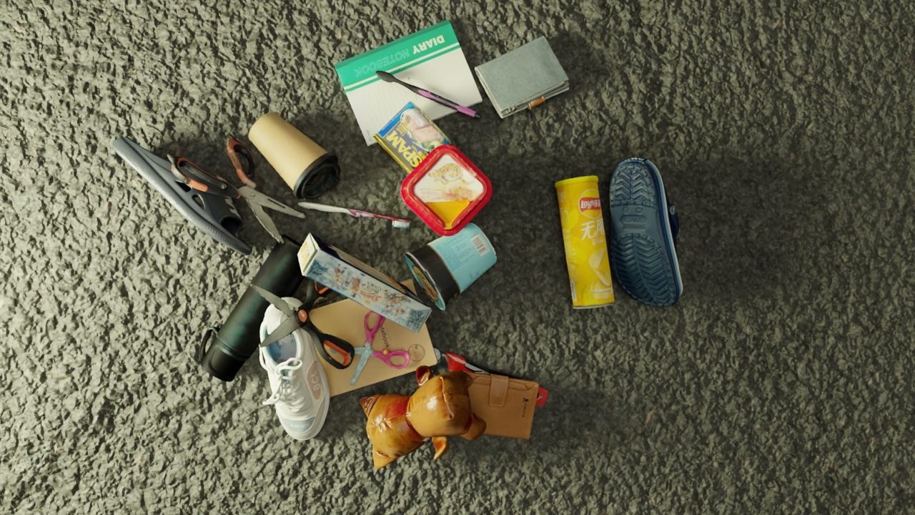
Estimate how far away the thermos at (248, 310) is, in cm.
105.1
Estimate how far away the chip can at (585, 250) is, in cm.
108.2
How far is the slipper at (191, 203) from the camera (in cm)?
102.7
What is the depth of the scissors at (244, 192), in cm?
102.2
